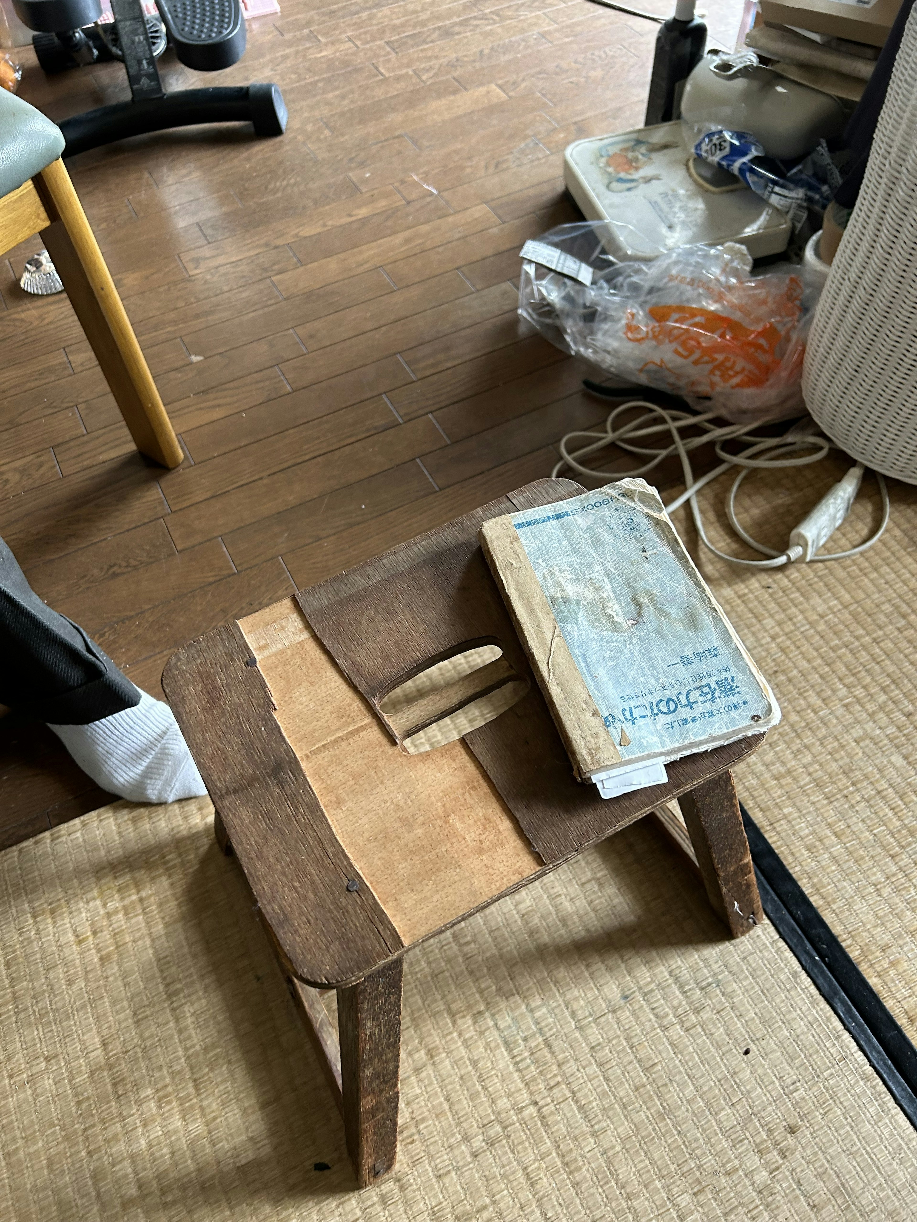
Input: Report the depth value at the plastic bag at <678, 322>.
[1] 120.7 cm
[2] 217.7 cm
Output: 1
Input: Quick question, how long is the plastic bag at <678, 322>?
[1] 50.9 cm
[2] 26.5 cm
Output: 2
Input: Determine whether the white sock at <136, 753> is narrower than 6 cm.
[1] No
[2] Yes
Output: 1
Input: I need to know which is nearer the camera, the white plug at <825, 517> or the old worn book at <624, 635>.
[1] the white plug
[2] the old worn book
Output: 2
